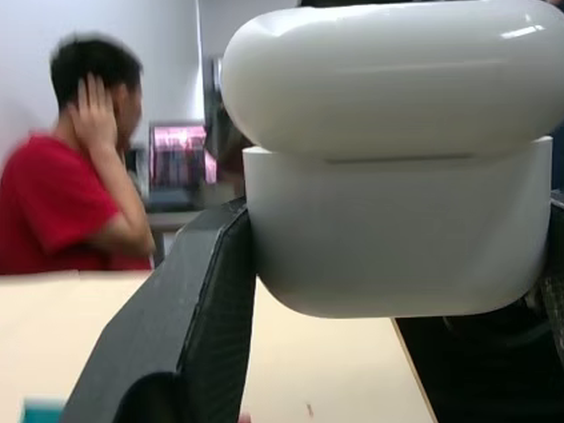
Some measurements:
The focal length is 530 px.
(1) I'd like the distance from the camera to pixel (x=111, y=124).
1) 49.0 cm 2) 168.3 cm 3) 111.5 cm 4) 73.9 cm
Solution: 3
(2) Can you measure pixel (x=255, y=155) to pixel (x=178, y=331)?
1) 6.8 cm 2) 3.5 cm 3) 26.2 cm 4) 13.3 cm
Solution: 2
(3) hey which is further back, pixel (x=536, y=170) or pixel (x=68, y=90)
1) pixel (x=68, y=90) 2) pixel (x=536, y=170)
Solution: 1
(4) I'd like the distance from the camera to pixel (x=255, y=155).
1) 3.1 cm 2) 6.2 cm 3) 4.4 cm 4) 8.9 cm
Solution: 4
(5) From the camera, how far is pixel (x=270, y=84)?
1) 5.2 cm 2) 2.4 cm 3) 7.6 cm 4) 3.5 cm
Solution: 3
